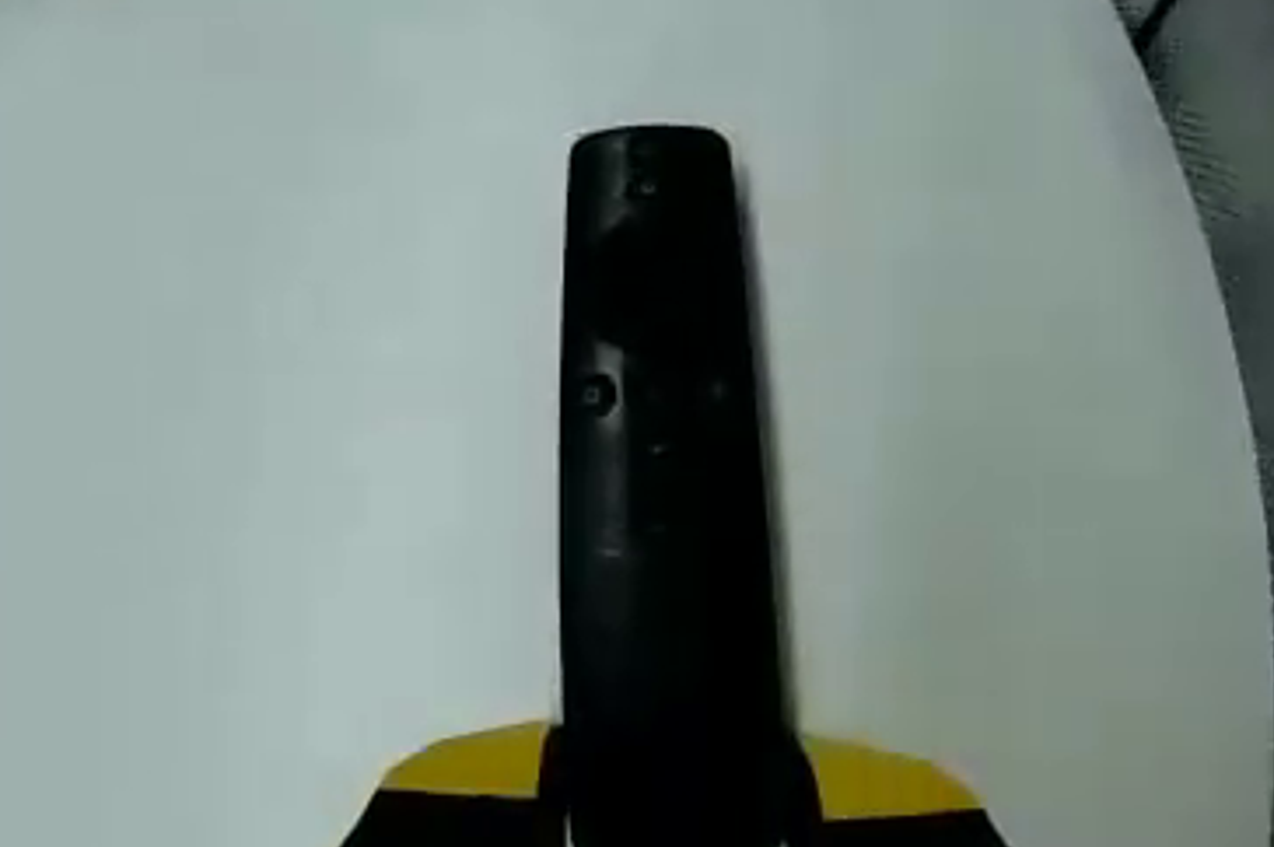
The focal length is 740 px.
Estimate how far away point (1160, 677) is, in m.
0.125
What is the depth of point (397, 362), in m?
0.160
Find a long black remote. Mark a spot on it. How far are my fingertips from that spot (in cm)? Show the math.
Where the fingertips would meet: at (673, 647), depth ~ 12.4 cm
Long black remote: at (677, 740), depth ~ 11.4 cm
Forward = object depth - fingertip depth = 11.4 - 12.4 = -1.0 cm
Right of the fingertips ~ 0.1 cm
Down from the fingertips ~ 1.4 cm
Distance = sqrt(forward**2 + right**2 + down**2) = sqrt((-1.0)**2 + 0.1**2 + 1.4**2) = 1.7 cm
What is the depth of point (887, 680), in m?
0.130
